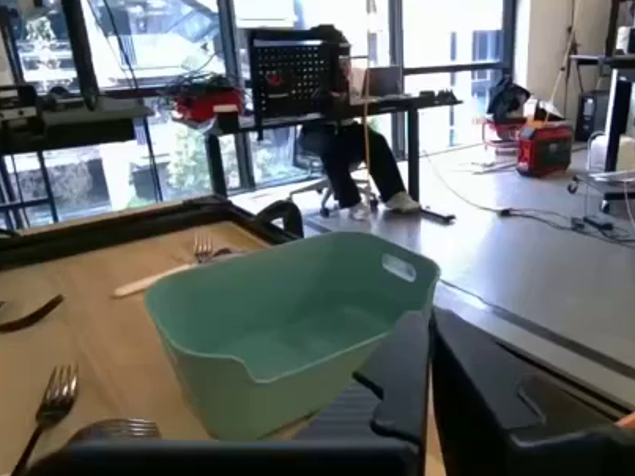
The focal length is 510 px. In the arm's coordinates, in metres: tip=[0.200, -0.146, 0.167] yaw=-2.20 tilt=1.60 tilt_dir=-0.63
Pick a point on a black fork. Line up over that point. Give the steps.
Black fork: pixel (63, 380)
Where the gripper would land: below the picture
Offset right in the picture ~ -0.271 m
Offset up in the picture ~ 0.258 m
Picture right, in the arm's axes = (cos(yaw), sin(yaw)) = (cos(-2.20), sin(-2.20)) = (-0.589, -0.808)
Picture up, in the arm's axes = (-sin(yaw), cos(yaw)) = (0.808, -0.589)
Move = offset right * picture right + offset up * picture up = -0.271 * (-0.589, -0.808) + 0.258 * (0.808, -0.589) = (0.368, 0.067) m
Goal = tip + move = (0.200, -0.146) + (0.368, 0.067) = (0.568, -0.079) m
Length of the move = sqrt(0.368**2 + 0.067**2) = 0.374 m
Already lined up (within 0.02 m)? 0.374 >= 0.02, so no
